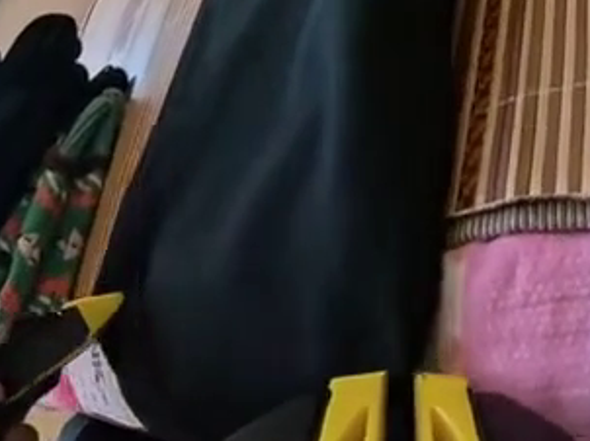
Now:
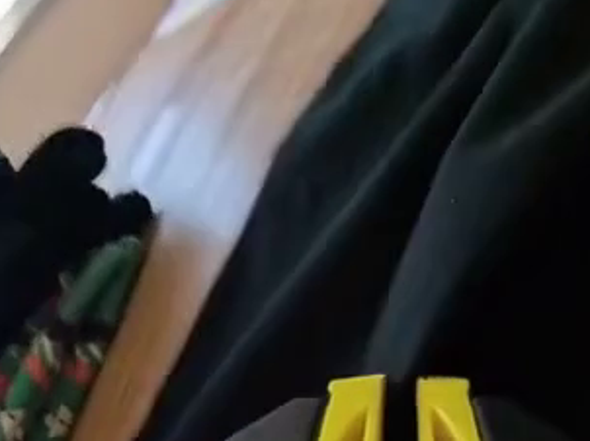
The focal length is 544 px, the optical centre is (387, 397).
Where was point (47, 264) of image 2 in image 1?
[44, 126]
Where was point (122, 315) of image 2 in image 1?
[112, 152]
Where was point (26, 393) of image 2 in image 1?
[38, 218]
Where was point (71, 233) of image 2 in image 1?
[60, 95]
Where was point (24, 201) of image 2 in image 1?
[16, 73]
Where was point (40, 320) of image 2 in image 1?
[43, 166]
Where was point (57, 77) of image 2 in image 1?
hidden
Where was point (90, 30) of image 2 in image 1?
[48, 4]
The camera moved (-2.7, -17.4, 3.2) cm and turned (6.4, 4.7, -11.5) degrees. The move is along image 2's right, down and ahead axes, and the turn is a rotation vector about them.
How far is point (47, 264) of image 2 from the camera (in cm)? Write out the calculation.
Match in image 1: (44, 126)
Lens distortion: too large to triangulate
Depth by eye ~ 40.4 cm
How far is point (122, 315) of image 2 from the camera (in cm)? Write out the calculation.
Match in image 1: (112, 152)
Lens distortion: too large to triangulate
Depth by eye ~ 44.5 cm
